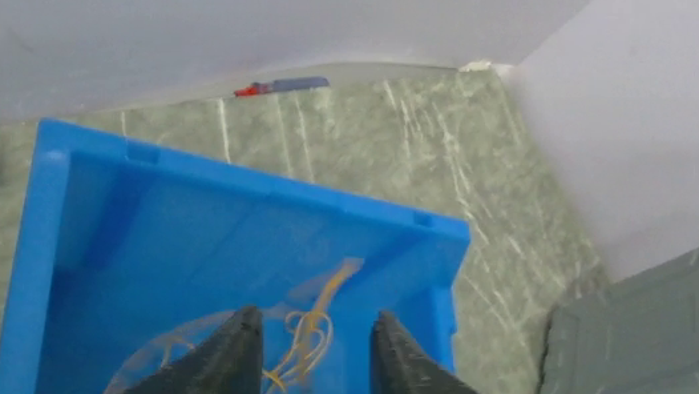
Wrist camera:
Q: For alignment with the blue bin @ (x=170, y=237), what lateral step should the arm take? Answer in a sentence.
A: The lateral shift required before the jaws line up with the blue bin is 3.0 in to the left.
Q: What depth would a depth sensor at the camera report for the blue bin? Answer in a sentence.
A: Looking through the camera, the blue bin is about 10.8 in away.
